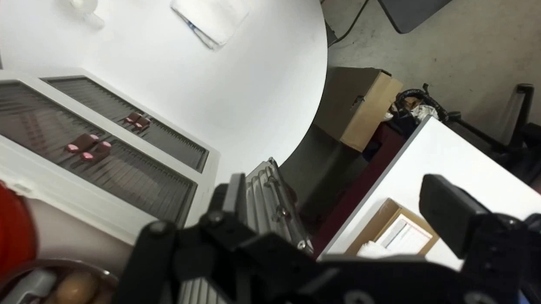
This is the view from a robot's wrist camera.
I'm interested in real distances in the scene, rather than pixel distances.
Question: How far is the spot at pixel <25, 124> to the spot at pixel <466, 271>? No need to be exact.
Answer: 595 millimetres.

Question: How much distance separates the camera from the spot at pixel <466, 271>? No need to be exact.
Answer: 83 millimetres.

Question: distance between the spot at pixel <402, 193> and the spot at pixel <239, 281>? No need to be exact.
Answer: 976 millimetres.

